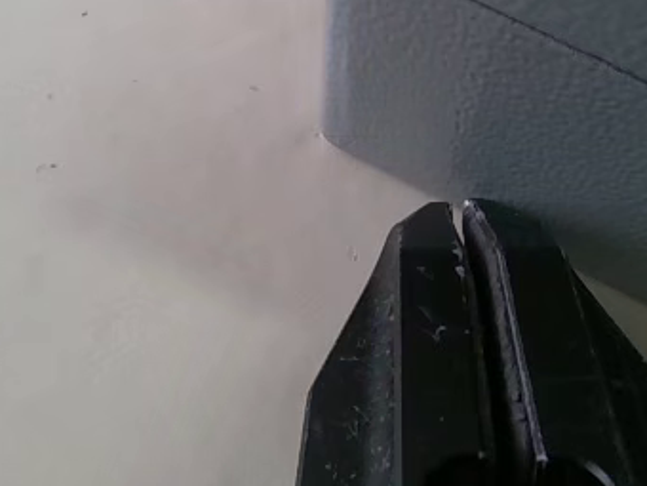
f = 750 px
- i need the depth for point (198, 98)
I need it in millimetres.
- 113 mm
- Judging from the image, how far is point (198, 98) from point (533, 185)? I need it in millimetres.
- 54 mm
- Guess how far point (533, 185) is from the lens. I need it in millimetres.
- 83 mm
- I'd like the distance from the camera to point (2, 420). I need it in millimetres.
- 98 mm
